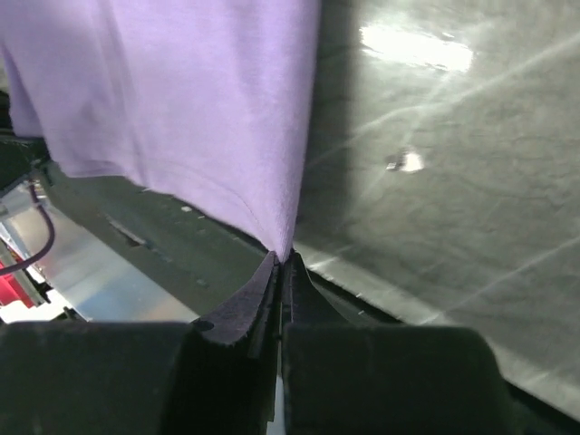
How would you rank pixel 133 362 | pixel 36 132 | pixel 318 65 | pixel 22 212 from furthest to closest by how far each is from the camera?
1. pixel 22 212
2. pixel 36 132
3. pixel 318 65
4. pixel 133 362

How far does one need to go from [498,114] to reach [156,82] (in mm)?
142

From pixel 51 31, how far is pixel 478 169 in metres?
0.23

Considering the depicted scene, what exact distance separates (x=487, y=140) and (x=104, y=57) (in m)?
0.18

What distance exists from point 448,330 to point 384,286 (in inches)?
4.64

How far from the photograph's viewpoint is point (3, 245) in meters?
1.07

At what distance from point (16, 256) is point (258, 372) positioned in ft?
4.49

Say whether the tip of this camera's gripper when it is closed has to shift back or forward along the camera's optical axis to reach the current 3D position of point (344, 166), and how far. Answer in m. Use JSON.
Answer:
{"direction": "back", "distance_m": 0.021}

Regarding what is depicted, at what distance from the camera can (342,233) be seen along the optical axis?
0.15 m

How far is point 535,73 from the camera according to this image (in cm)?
8.1

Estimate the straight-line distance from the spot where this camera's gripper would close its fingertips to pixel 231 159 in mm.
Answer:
50

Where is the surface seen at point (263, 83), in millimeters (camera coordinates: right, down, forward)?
(-12, -46, 124)

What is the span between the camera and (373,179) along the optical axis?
0.12 metres

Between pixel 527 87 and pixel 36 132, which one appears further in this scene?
pixel 36 132

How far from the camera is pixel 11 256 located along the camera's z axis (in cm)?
111.3

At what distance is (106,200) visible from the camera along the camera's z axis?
0.959 feet

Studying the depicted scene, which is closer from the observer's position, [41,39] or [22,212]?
[41,39]

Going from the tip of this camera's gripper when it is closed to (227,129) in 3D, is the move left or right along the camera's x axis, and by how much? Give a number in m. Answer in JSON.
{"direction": "left", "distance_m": 0.024}

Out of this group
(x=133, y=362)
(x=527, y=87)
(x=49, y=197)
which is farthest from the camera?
(x=49, y=197)

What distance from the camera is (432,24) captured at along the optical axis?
0.09 meters

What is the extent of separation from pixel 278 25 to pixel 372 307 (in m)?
0.12

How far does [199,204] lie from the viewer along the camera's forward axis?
7.83 inches

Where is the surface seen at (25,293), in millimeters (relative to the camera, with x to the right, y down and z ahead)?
(-943, 269, 1223)

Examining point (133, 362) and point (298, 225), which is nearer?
point (133, 362)

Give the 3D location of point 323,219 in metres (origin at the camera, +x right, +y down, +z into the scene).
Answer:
(0.011, 0.002, 0.149)

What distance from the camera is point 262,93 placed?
0.13m

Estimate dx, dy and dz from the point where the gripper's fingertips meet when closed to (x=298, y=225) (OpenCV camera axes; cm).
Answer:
(0.6, -1.4, 1.2)
